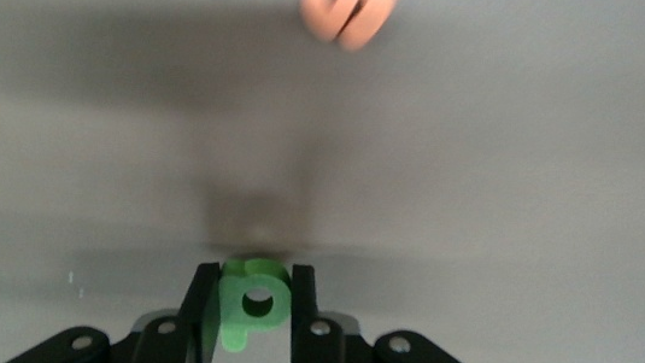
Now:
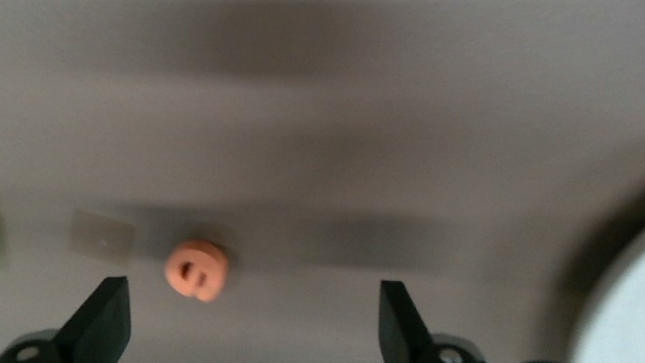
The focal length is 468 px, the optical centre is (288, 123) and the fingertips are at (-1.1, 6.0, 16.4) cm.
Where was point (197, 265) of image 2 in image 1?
out of view
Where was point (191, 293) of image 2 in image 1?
[334, 34]
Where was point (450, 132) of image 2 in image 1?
out of view
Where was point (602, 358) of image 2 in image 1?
out of view
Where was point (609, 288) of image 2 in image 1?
out of view
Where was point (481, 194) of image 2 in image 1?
out of view
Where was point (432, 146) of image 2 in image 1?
out of view
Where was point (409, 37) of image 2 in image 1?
out of view
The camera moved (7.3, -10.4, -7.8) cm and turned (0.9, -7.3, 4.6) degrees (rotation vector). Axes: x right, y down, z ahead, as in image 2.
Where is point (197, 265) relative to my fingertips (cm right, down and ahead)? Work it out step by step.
Match in image 1: out of view, so can't triangulate
Depth by eye ≈ 20.4 cm
Right of the camera = (x - centre x) · depth / focal length = (197 - 288) · 20.4 / 468 = -4.0 cm
Down from the camera = (y - centre y) · depth / focal length = (265 - 123) · 20.4 / 468 = 6.2 cm
From the fingertips = (right, down, depth) - fingertips = (-4.0, 6.2, 20.4) - (-1.1, 6.0, 16.4) = (-2.9, 0.2, 4.0) cm
Between the fingers? no
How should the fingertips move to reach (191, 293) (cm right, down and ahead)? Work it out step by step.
Match in image 1: (334, 34)
Lens distortion: small
Corrected for the turn = (334, 34) rotated by (-0.9, 7.3, -4.6) degrees = (388, 34)
Shift in y = 34 - 293 = -259 px
Pixels from centre = 34 - 123 = -89 px
Depth = (focal length · move down - pixels from centre · move ahead) / shift = (468 · (-10.4) - (-89) · (-7.8)) / (-259) = (-4867.2 - 694.2) / (-259) = -5561.4 / (-259) = 21.5 cm
Right of the camera = (x - centre x) · depth / focal length = (191 - 288) · 21.5 / 468 = -4.5 cm
Down from the camera = (y - centre y) · depth / focal length = (293 - 123) · 21.5 / 468 = 7.8 cm
From the fingertips = (right, down, depth) - fingertips = (-4.5, 7.8, 21.5) - (-1.1, 6.0, 16.4) = (-3.4, 1.8, 5.1) cm
Between the fingers? no
